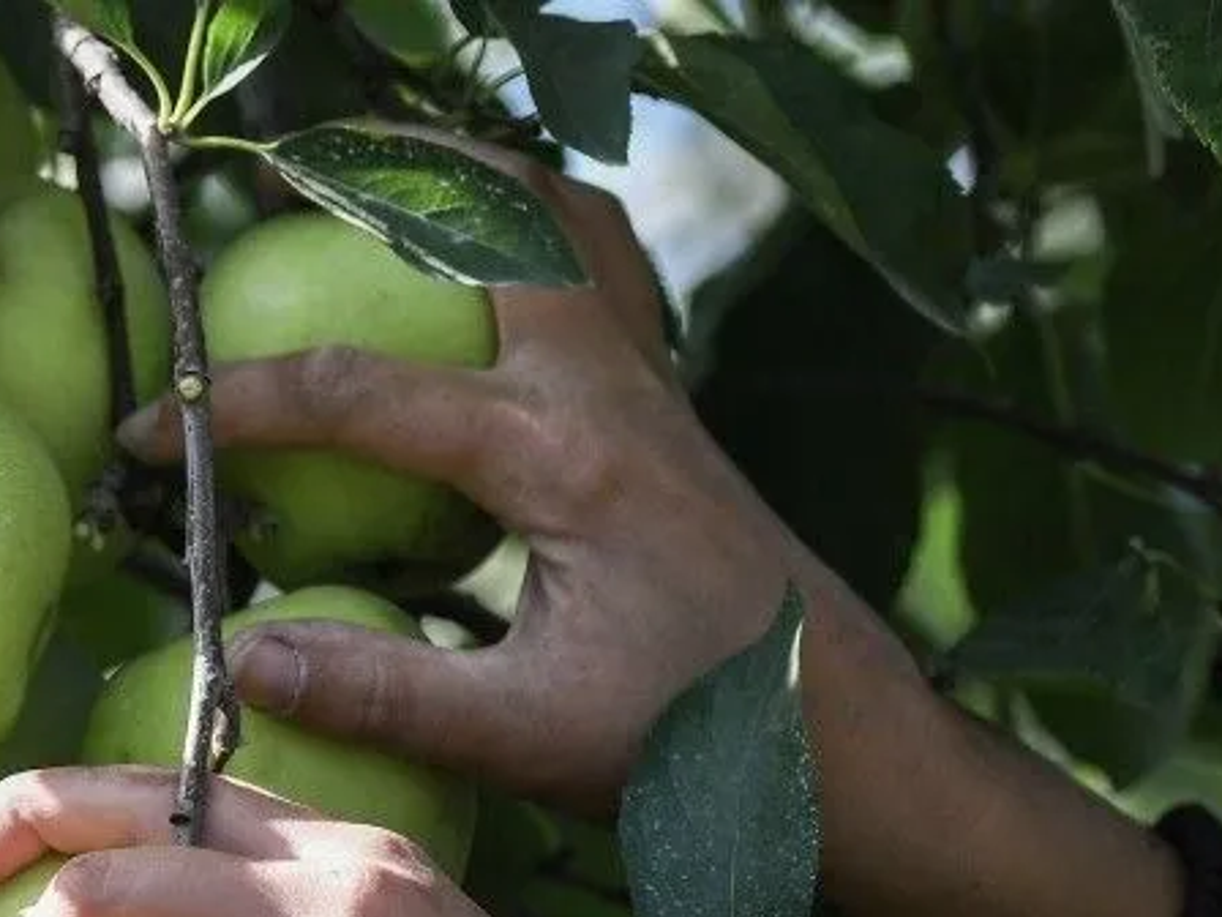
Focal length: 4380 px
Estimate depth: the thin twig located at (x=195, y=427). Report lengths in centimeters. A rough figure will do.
Approximately 72 centimeters
